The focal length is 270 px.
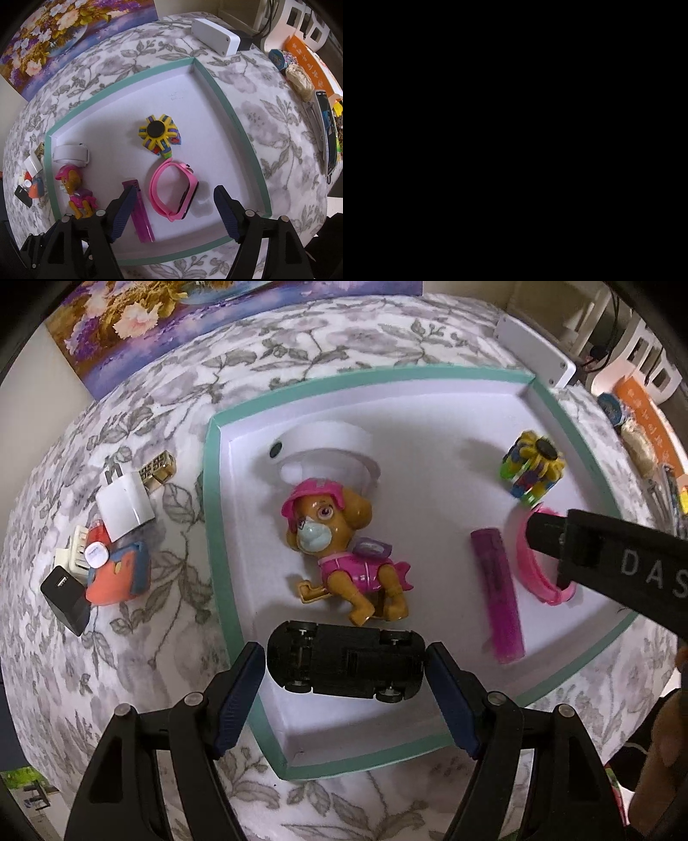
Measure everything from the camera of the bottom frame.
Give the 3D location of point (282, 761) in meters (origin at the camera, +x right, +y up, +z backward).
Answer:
(-0.032, -0.099, -0.115)

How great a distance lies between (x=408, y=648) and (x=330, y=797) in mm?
117

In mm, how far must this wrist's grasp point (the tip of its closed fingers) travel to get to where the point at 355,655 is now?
22

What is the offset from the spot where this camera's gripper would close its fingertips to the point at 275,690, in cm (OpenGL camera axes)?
(-3.9, -3.1, -1.0)

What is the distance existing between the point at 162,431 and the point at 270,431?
0.425 feet

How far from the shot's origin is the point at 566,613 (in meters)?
0.137

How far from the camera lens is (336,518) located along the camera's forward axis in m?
0.122

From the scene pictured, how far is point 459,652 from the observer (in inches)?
5.45

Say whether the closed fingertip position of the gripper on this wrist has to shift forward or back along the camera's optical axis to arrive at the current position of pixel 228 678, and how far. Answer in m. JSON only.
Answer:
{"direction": "back", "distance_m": 0.048}

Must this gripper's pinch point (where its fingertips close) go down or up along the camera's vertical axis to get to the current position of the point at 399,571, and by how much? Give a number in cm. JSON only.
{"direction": "up", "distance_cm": 3.8}

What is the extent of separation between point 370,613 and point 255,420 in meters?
0.159

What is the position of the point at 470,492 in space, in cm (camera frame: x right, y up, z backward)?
(8.5, 5.7, -15.5)

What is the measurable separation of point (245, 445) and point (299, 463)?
76 mm

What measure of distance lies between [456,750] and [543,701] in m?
0.072

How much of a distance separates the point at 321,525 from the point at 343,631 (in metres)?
0.049

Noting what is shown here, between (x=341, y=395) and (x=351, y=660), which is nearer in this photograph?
(x=351, y=660)

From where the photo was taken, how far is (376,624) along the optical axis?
0.464 feet

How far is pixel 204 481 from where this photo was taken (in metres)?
0.137

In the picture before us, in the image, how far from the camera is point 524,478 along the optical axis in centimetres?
13.3

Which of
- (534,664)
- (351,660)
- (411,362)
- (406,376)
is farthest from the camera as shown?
(411,362)

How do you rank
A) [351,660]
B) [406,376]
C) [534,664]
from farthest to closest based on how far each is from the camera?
[406,376]
[534,664]
[351,660]

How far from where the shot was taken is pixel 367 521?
12.5 centimetres

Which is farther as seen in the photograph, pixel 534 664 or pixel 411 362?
pixel 411 362

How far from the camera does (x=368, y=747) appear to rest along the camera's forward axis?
0.420ft

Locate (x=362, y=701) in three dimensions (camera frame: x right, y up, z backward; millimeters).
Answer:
(11, -70, -137)

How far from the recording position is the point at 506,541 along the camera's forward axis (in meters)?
0.148

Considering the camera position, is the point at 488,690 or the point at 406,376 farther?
the point at 406,376
